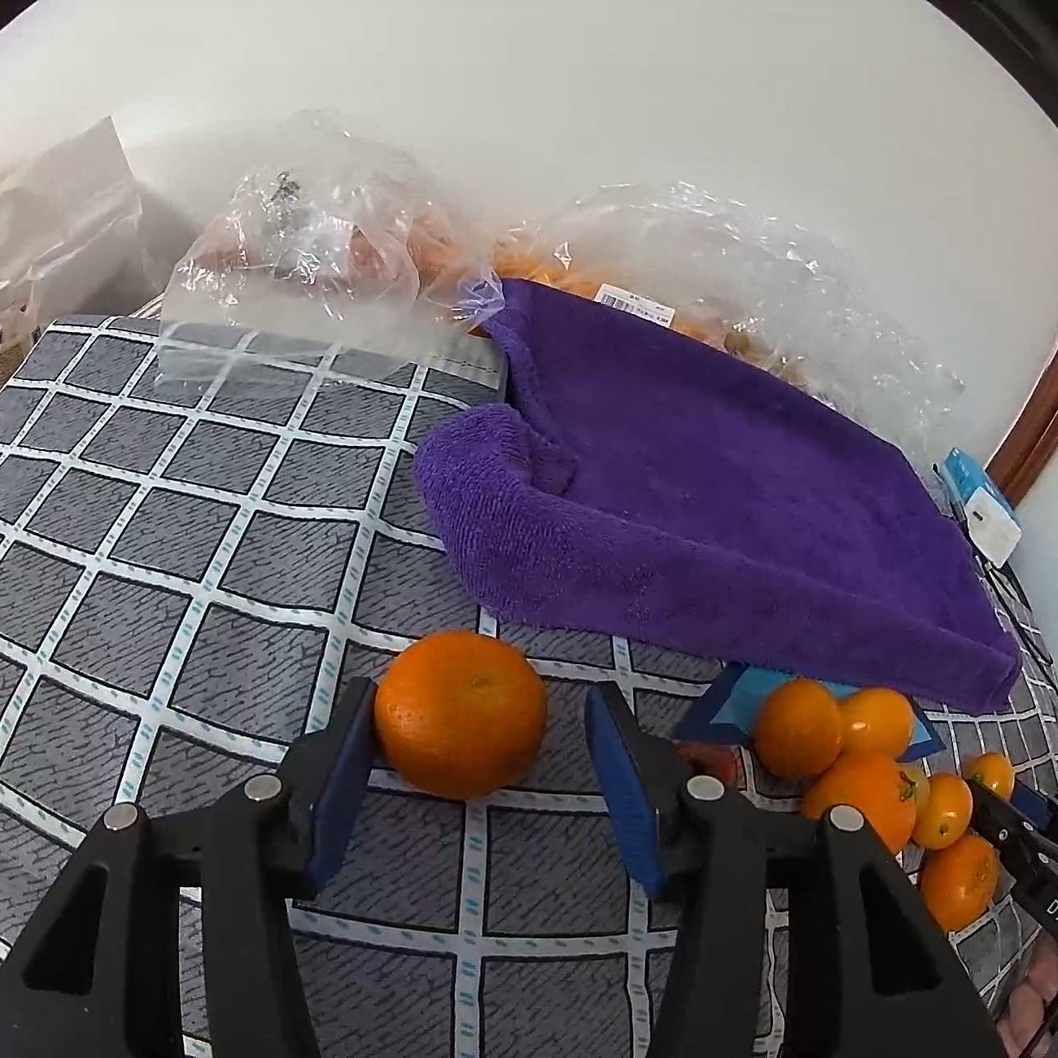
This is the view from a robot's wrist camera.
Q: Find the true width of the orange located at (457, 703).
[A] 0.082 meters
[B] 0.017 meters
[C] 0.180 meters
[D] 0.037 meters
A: [D]
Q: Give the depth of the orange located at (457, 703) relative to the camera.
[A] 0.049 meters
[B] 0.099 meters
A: [B]
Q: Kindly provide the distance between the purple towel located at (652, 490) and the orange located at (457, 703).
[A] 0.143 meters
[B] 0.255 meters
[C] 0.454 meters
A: [A]
